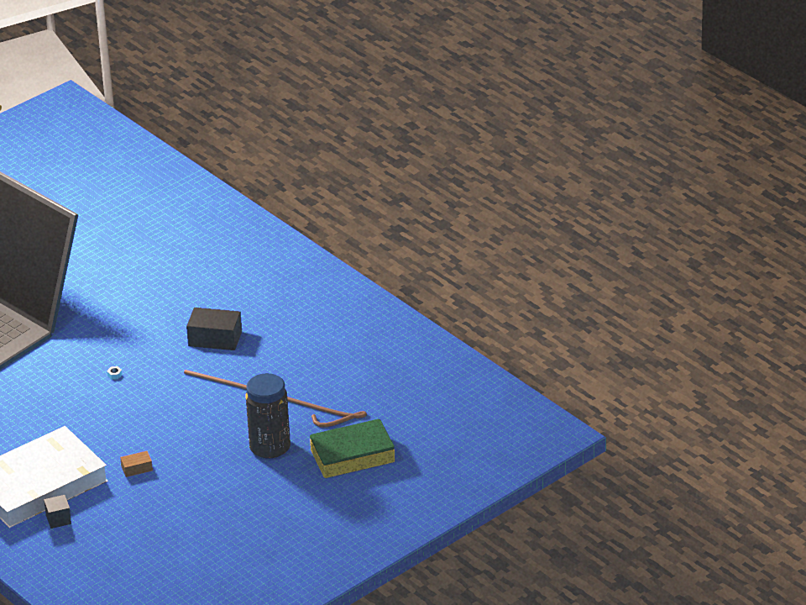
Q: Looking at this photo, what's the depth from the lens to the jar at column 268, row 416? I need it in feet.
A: 16.6 ft.
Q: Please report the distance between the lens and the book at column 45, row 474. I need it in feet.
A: 16.5 ft.
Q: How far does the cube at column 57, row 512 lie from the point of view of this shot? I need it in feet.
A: 16.3 ft.
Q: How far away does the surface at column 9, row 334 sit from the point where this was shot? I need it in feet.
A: 17.5 ft.
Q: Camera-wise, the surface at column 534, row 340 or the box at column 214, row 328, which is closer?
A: The box at column 214, row 328.
